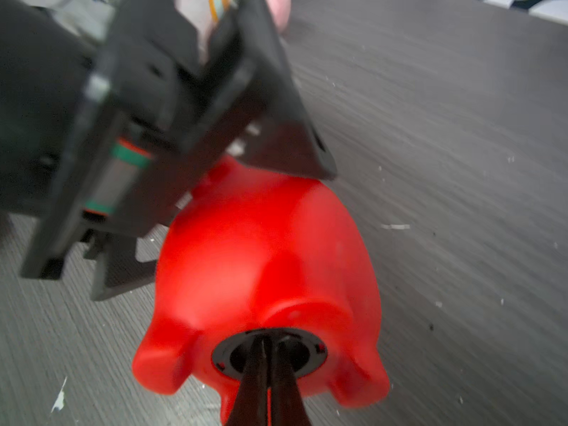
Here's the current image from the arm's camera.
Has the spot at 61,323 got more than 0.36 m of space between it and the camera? No.
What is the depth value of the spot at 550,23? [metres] Around 0.281 m.
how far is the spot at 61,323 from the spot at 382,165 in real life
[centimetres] Around 30.8 cm.
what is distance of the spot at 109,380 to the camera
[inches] Around 6.9 in.
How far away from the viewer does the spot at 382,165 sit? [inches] Around 8.8 in.
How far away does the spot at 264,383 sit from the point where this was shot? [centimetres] Around 6.9 cm.
